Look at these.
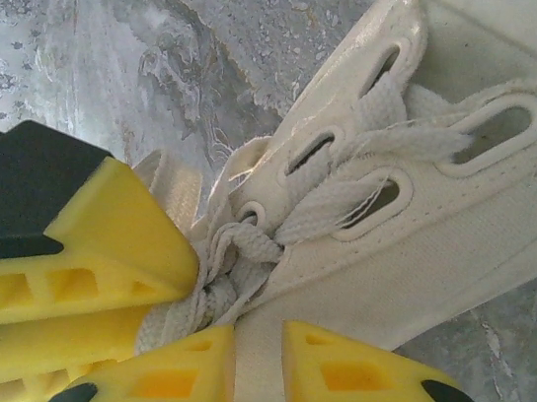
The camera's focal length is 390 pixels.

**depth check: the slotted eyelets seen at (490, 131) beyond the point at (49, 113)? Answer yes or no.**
No

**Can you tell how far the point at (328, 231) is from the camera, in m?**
0.098 m

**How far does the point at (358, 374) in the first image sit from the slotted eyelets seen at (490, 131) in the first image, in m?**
0.061 m

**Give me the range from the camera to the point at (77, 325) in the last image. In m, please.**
0.107 m

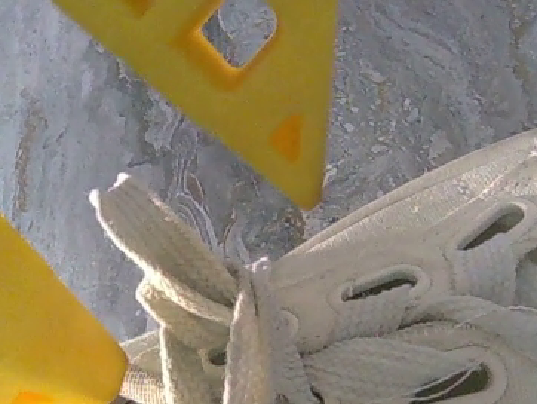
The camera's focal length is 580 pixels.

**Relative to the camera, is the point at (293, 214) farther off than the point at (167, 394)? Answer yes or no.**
Yes

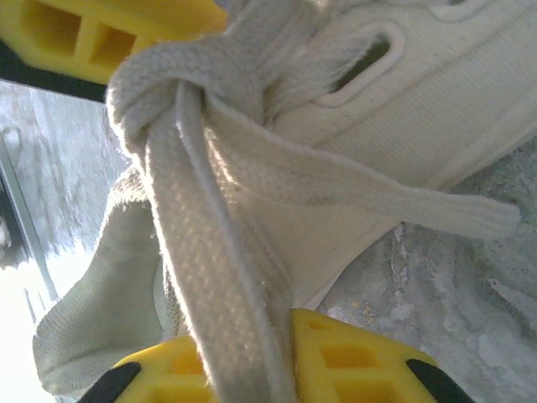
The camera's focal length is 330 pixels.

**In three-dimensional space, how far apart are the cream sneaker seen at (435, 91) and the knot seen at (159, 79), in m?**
0.059 m

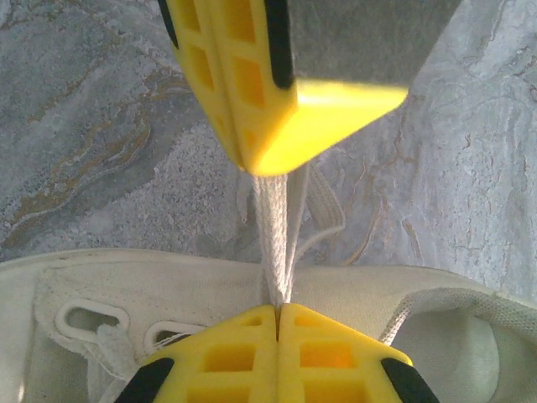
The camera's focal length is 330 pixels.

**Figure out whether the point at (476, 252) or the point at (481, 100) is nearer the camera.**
The point at (476, 252)

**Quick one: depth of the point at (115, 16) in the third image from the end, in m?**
0.059 m

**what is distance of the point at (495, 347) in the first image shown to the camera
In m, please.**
0.132 m

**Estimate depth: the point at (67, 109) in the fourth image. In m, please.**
0.183 m

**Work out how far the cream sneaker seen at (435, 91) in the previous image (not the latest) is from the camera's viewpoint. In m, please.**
0.072 m

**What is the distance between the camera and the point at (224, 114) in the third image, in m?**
0.066 m

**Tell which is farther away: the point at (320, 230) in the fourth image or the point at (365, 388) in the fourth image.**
The point at (320, 230) in the fourth image

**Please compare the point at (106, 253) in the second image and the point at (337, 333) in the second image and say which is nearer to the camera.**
The point at (337, 333) in the second image

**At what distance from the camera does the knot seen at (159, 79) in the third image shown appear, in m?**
0.061 m

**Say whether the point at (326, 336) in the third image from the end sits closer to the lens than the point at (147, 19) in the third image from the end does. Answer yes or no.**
No

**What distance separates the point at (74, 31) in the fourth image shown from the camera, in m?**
0.199 m

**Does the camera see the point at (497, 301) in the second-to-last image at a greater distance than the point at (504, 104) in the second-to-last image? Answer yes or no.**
Yes

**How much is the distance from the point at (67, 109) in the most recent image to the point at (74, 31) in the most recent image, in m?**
0.055 m

